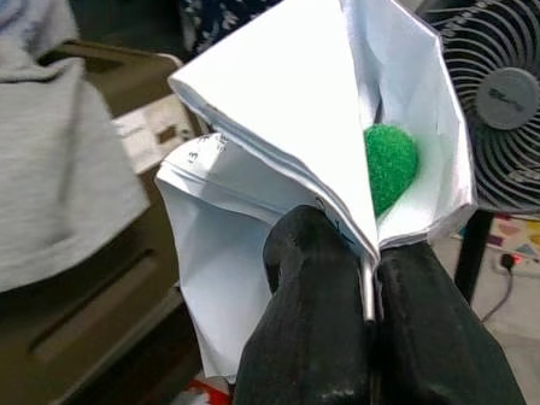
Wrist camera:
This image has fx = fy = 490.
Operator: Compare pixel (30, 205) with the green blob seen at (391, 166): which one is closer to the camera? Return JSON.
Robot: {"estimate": "green blob seen at (391, 166)"}
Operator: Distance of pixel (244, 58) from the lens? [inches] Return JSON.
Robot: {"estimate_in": 3.6}
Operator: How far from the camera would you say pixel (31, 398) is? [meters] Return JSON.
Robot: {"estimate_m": 0.359}
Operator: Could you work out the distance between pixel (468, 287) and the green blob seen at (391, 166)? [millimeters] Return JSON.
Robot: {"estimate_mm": 686}
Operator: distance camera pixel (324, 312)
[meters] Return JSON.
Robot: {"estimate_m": 0.062}
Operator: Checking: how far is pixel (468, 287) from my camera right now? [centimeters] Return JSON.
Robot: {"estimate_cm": 70.8}
